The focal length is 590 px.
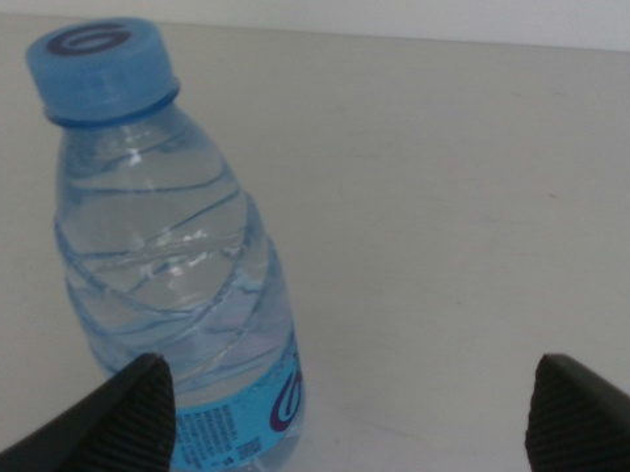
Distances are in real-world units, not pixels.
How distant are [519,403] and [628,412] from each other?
0.512 ft

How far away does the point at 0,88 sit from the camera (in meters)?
0.507

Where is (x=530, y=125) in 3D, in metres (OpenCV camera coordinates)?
(0.148, -0.076, 0.410)

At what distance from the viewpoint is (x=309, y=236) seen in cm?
32.8

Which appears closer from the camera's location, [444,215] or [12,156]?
[444,215]

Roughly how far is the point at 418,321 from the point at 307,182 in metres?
0.130

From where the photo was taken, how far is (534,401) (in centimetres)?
11.5

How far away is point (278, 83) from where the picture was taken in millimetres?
486

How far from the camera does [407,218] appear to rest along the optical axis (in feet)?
1.102

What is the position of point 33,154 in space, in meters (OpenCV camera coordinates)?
(-0.197, -0.057, 0.416)

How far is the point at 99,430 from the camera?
8.7 cm

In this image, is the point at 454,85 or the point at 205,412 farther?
the point at 454,85

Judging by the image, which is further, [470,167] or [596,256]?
[470,167]

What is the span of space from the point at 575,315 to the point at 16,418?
246 mm

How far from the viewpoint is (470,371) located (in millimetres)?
251

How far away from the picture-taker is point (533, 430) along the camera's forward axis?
0.381 ft

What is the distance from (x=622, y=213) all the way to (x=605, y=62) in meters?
0.210
